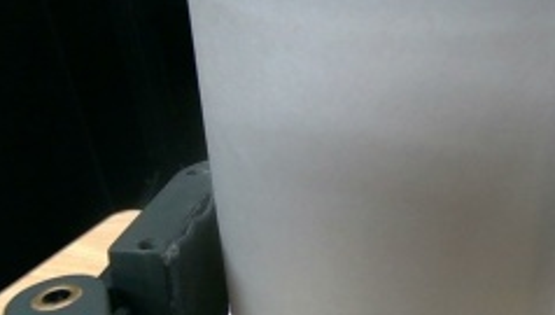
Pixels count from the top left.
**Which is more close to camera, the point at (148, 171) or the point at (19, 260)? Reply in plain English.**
It's the point at (19, 260).

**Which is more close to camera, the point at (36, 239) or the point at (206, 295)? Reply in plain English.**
It's the point at (206, 295).

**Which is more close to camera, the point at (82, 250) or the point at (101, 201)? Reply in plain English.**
It's the point at (82, 250).

